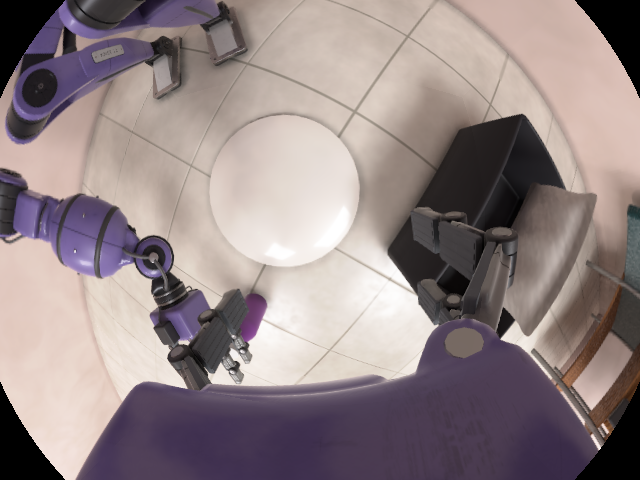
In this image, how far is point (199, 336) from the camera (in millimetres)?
96

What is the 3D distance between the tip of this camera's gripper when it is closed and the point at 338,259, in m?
0.375

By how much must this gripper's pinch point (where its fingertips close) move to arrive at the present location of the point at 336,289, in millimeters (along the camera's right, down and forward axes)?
(38, 99, 397)

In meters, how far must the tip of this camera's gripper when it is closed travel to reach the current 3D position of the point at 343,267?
0.384

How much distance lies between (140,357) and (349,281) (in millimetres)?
1187

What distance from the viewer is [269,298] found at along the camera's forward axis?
554mm

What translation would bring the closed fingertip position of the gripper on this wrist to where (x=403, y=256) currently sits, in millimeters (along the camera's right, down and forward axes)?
(167, 4, 267)

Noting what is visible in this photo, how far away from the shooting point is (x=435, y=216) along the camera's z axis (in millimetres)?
100

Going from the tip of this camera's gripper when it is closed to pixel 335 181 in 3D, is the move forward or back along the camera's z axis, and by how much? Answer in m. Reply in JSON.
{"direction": "forward", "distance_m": 0.293}

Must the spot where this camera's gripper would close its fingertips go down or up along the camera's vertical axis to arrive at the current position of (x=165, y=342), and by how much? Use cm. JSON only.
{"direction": "down", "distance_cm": 13.2}

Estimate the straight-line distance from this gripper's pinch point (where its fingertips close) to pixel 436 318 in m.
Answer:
0.079

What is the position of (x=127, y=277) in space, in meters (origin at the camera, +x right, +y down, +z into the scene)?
(-0.741, 0.144, 0.563)

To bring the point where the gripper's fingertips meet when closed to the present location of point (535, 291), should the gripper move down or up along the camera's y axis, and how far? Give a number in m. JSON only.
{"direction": "down", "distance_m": 0.050}

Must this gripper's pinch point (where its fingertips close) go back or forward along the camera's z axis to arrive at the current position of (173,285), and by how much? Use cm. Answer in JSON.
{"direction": "forward", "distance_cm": 13.4}

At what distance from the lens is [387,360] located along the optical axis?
624 mm

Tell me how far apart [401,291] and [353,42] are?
0.671m

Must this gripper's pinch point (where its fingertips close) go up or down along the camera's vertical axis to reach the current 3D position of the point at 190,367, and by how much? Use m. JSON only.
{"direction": "down", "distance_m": 0.028}

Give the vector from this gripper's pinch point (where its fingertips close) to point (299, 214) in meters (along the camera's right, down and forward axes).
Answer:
(-0.050, -0.086, 0.315)

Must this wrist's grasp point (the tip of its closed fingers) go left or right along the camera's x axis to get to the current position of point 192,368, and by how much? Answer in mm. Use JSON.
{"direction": "left", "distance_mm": 63}

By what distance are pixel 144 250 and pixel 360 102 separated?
512 millimetres
